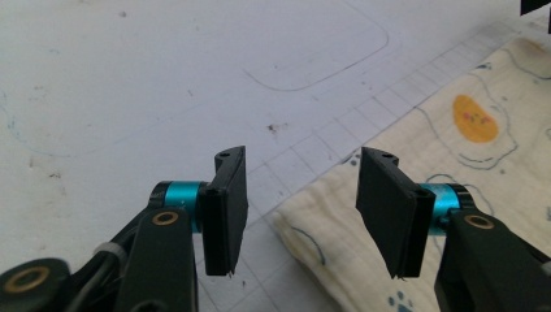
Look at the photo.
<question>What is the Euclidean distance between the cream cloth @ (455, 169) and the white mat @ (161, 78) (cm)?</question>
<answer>roughly 19.1 cm</answer>
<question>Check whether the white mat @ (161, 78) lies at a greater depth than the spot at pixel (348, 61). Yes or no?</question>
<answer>No</answer>
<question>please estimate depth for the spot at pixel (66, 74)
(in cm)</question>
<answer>Estimated at 17.4 cm.</answer>
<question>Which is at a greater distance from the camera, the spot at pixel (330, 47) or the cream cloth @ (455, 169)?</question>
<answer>I think the spot at pixel (330, 47).</answer>
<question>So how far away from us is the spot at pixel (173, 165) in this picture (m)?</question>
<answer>It's about 0.149 m away.</answer>
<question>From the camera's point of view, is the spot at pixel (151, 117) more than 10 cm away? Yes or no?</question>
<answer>Yes</answer>
